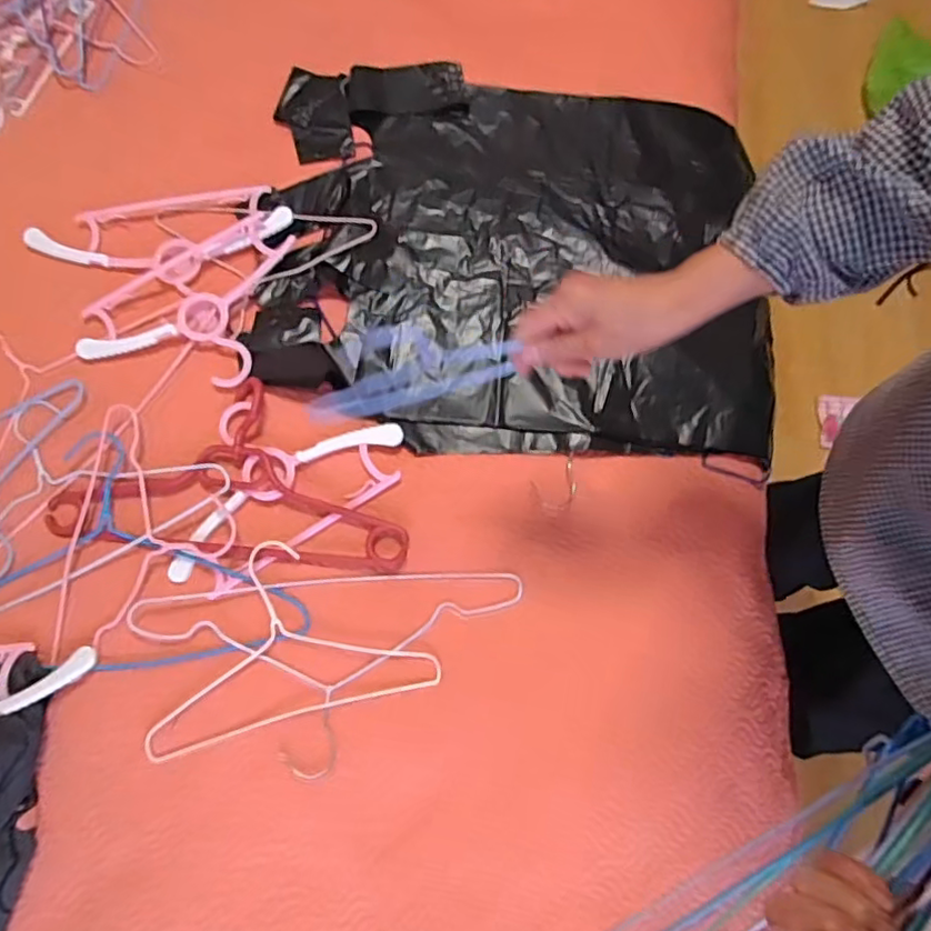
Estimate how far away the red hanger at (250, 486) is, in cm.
71.5
